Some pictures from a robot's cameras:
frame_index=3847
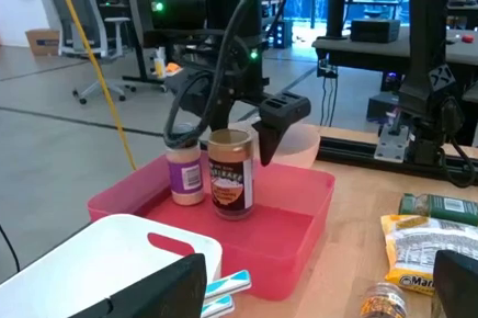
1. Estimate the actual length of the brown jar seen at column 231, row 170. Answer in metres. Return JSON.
{"value_m": 0.118}
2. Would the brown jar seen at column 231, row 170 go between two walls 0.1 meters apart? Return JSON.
{"value": true}
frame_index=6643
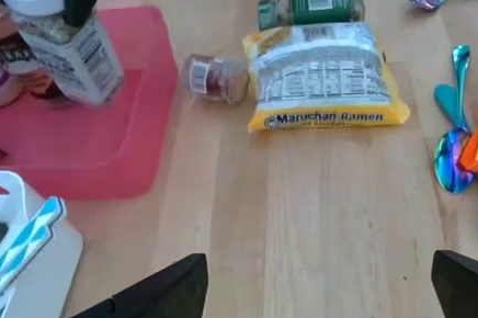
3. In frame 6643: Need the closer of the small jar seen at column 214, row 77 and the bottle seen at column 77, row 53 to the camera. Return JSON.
{"value": "bottle"}
